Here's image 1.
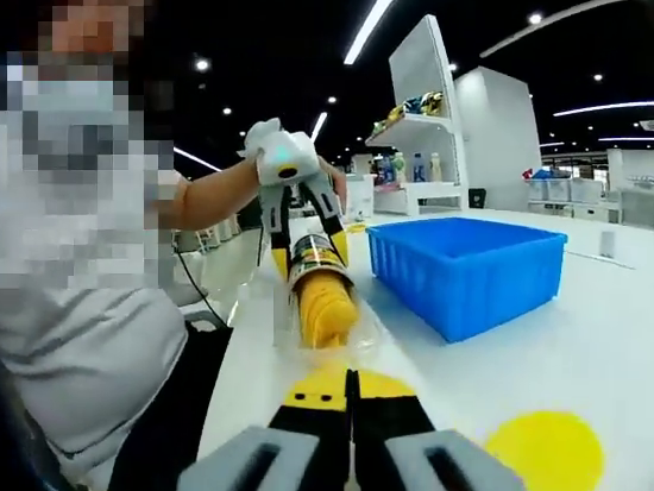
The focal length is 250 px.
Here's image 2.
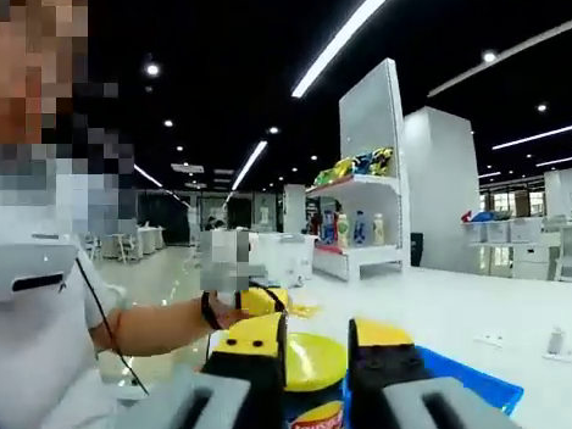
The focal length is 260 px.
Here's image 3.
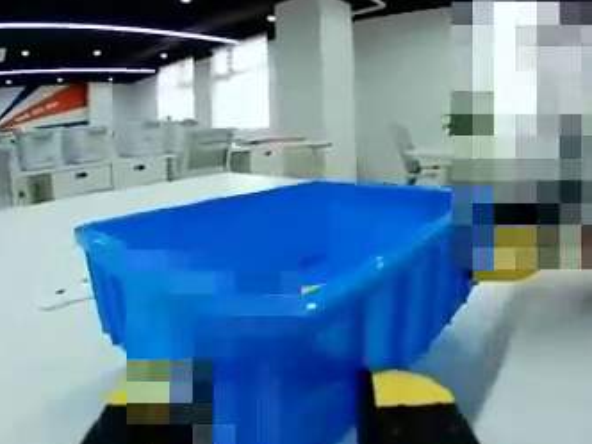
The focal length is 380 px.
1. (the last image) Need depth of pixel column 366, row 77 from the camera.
503.1 centimeters
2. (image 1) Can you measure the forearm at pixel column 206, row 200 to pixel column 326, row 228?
22.9 centimeters
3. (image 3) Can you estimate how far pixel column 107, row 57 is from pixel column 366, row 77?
438.8 centimeters
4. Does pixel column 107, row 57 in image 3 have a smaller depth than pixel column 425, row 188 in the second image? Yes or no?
no
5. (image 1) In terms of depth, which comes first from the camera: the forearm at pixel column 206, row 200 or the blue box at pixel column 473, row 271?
the blue box
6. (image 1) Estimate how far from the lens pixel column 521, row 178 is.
221.1 centimeters
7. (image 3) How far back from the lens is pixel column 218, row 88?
571.2 centimeters
